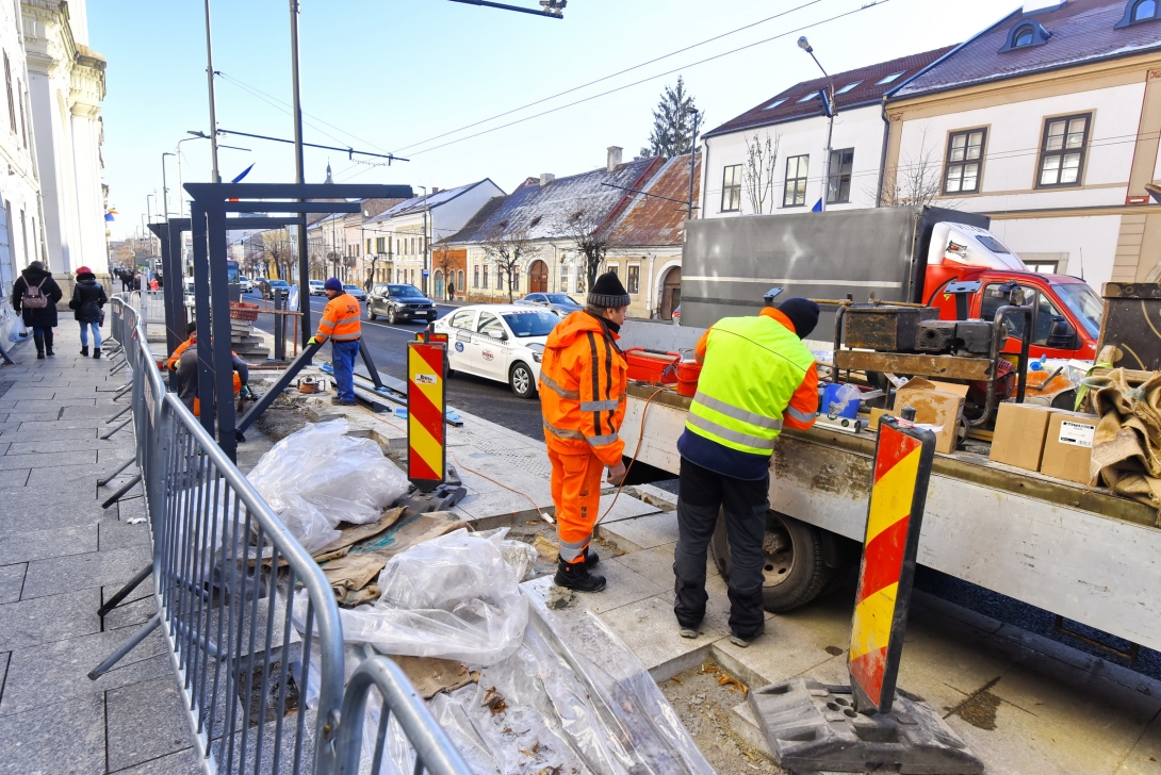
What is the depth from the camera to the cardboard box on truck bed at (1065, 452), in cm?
266.0
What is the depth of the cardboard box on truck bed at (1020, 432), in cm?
282.0
